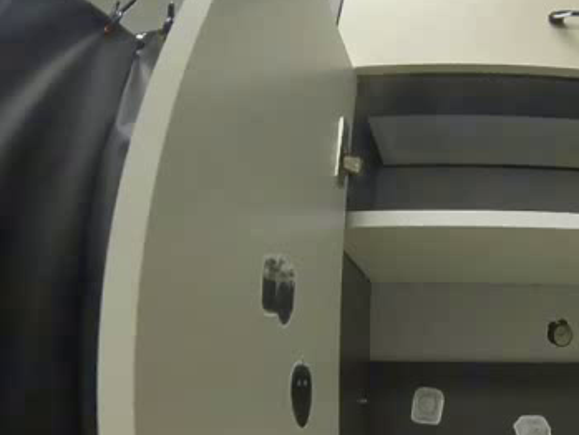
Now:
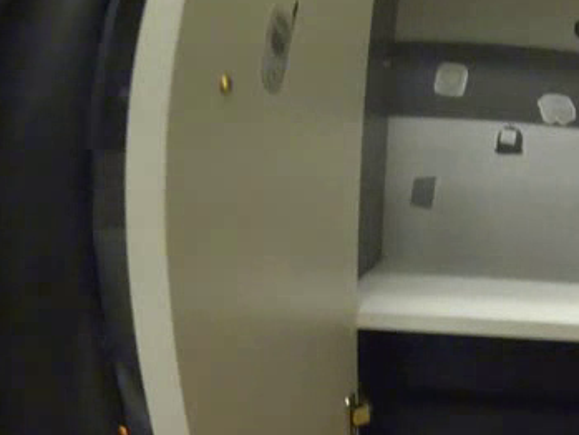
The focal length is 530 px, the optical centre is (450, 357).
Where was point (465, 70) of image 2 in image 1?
[440, 395]
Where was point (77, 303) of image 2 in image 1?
out of view
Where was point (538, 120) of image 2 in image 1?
out of view
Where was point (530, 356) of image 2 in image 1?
out of view
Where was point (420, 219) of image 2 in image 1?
out of view
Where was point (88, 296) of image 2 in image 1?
out of view
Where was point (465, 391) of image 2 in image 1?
out of view
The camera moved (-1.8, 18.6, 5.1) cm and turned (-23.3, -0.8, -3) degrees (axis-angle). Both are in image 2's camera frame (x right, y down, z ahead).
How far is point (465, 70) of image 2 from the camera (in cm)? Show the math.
Same point in image 1: (440, 395)
Lens distortion: too large to triangulate
Estimated depth ≈ 56.9 cm
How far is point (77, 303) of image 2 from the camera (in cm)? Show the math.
Same point in image 1: out of view, so can't triangulate
Estimated depth ≈ 60.8 cm
